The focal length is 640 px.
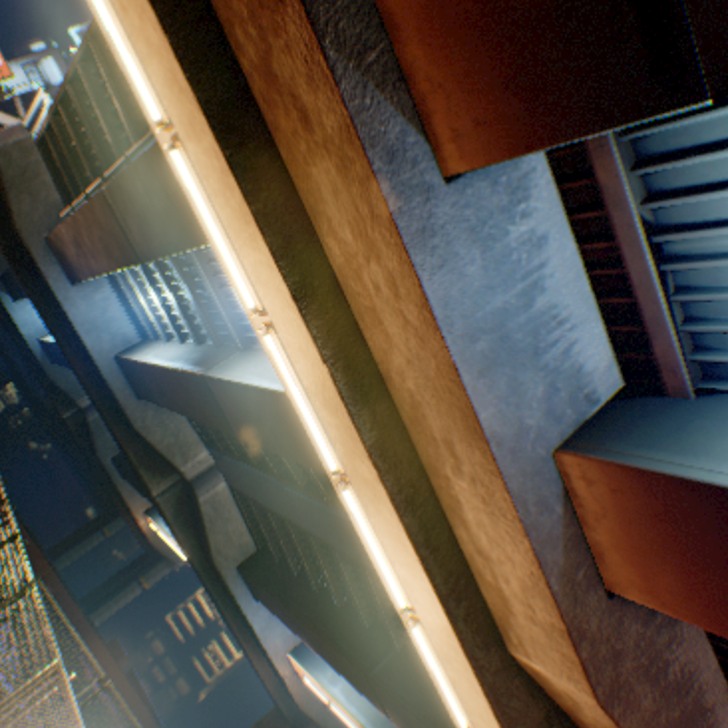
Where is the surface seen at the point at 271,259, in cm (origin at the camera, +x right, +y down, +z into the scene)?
(-105, -117, 697)

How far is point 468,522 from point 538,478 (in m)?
1.25

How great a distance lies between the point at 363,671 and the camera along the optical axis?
20958 mm

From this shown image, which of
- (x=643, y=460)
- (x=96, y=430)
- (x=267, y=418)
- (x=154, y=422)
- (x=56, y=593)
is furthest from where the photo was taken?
(x=96, y=430)

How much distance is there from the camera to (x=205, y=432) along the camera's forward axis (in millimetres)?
27962

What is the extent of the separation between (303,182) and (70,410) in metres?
49.4

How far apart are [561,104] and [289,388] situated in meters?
4.99

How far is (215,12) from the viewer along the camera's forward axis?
634 centimetres

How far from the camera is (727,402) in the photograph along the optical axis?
705cm

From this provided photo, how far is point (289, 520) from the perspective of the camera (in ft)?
78.9

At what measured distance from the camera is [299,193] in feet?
23.0

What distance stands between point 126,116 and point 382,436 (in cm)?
1190

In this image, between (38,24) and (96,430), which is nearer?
(96,430)

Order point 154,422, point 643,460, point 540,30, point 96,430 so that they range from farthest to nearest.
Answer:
point 96,430, point 154,422, point 643,460, point 540,30

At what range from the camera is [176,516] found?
28966 millimetres

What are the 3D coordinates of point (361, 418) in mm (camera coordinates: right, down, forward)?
(-64, 647, 7703)

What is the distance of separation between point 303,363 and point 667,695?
6.54m

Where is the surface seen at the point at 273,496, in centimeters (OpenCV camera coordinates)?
(-381, 542, 2623)

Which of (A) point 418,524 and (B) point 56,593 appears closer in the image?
(A) point 418,524

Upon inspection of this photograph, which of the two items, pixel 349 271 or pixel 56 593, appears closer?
pixel 349 271

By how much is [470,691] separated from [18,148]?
78.1 ft

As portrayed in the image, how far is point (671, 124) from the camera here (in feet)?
20.0

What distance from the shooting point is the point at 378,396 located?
784 cm
